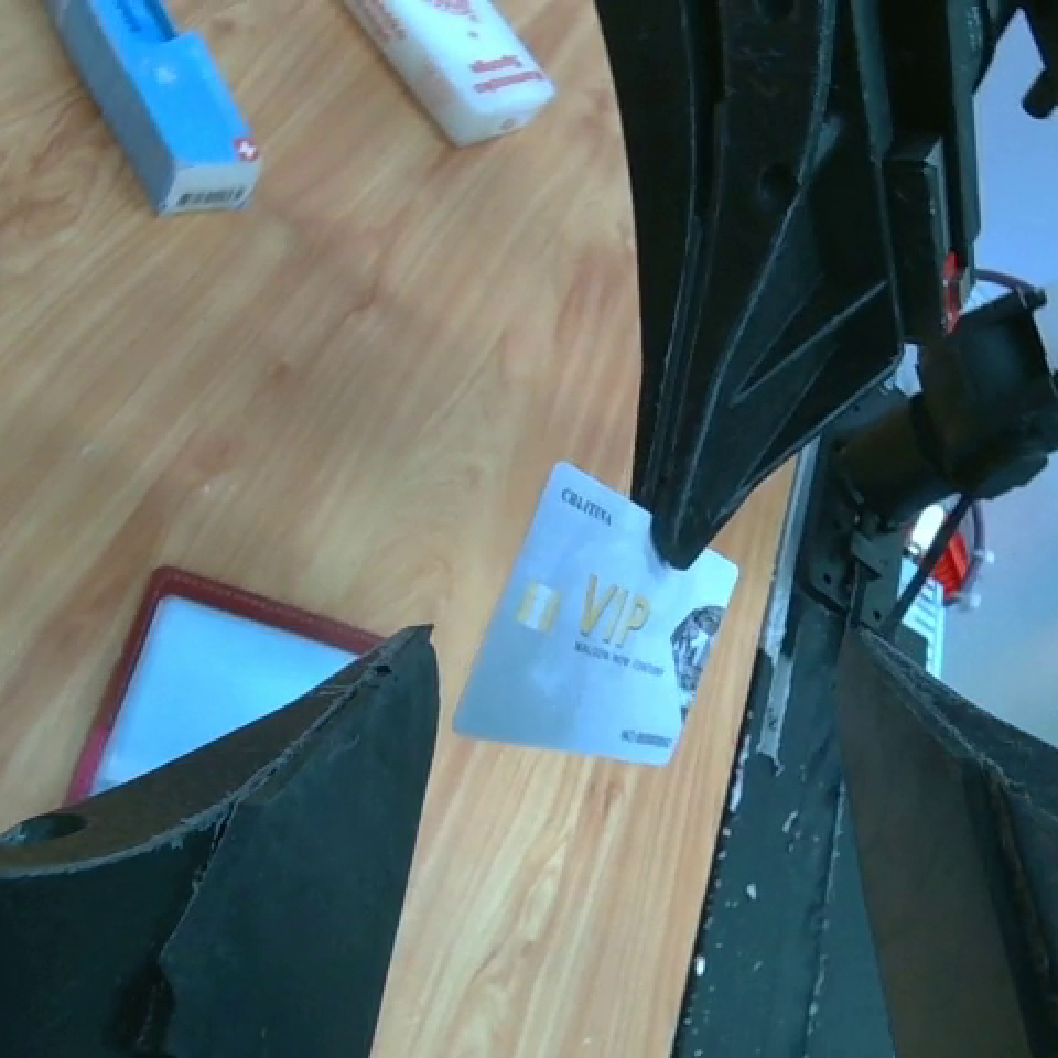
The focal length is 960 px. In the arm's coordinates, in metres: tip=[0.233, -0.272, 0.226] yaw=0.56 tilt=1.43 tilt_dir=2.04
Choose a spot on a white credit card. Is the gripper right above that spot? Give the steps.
White credit card: pixel (609, 618)
Going straight down, the gripper lands at: (507, 723)
Offset right in the image ≈ 0.020 m
Offset up in the image ≈ 0.026 m
Image right, in the arm's axes = (cos(yaw), sin(yaw)) = (cos(0.56), sin(0.56)) = (0.847, 0.531)
Image up, in the arm's axes = (-sin(yaw), cos(yaw)) = (-0.531, 0.847)
Move = offset right × image right + offset up × image up = 0.020 × (0.847, 0.531) + 0.026 × (-0.531, 0.847) = (0.003, 0.033) m
Goal = tip + move = (0.233, -0.272) + (0.003, 0.033) = (0.236, -0.239) m
Distance to move = √(0.003² + 0.033²) = 0.033 m
Lined up (within 0.02 m)? 0.033 ≥ 0.02, so no
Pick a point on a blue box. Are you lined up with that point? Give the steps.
Blue box: pixel (142, 65)
Going straight down, the gripper lands at: (507, 723)
Offset right in the image ≈ -0.110 m
Offset up in the image ≈ 0.278 m
Image right, in the arm's axes = (cos(yaw), sin(yaw)) = (cos(0.56), sin(0.56)) = (0.847, 0.531)
Image up, in the arm's axes = (-sin(yaw), cos(yaw)) = (-0.531, 0.847)
Move = offset right × image right + offset up × image up = -0.110 × (0.847, 0.531) + 0.278 × (-0.531, 0.847) = (-0.241, 0.177) m
Goal = tip + move = (0.233, -0.272) + (-0.241, 0.177) = (-0.008, -0.095) m
Distance to move = √((-0.241)² + 0.177²) = 0.299 m
Lined up (within 0.02 m)? 0.299 ≥ 0.02, so no
